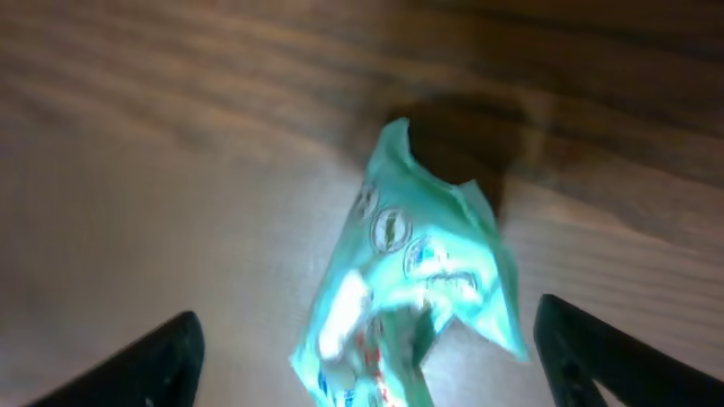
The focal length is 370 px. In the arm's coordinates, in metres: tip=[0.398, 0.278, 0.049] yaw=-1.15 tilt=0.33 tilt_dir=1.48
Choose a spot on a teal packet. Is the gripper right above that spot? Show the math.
Teal packet: at (419, 271)
Going straight down, the gripper lands at: (371, 310)
Error right in the image ~ 0.013 m
Error up in the image ~ 0.015 m
Image right, in the arm's axes = (cos(yaw), sin(yaw)) = (cos(-1.15), sin(-1.15)) = (0.408, -0.913)
Image up, in the arm's axes = (-sin(yaw), cos(yaw)) = (0.913, 0.408)
Move = error right * image right + error up * image up = 0.013 * (0.408, -0.913) + 0.015 * (0.913, 0.408) = (0.019, -0.006) m
New position = tip + move = (0.398, 0.278) + (0.019, -0.006) = (0.417, 0.272) m
Length of the move = sqrt(0.019**2 + (-0.006)**2) = 0.01992 m
Lined up (within 0.02 m)? 0.01992 < 0.02, so yes
